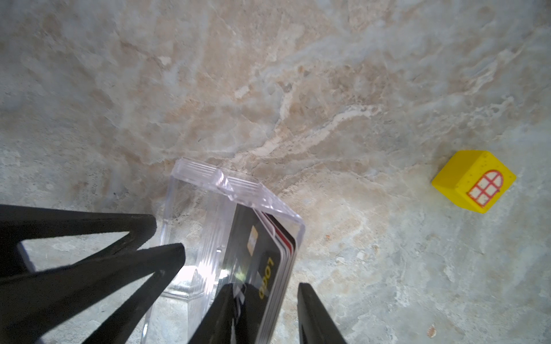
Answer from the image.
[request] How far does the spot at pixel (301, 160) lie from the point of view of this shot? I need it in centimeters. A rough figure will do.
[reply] Roughly 14 cm
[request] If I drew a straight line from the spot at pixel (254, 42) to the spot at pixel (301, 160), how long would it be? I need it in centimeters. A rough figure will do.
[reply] Roughly 8 cm
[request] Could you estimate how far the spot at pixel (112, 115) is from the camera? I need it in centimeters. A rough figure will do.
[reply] Roughly 14 cm
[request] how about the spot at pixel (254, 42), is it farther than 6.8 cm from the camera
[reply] Yep
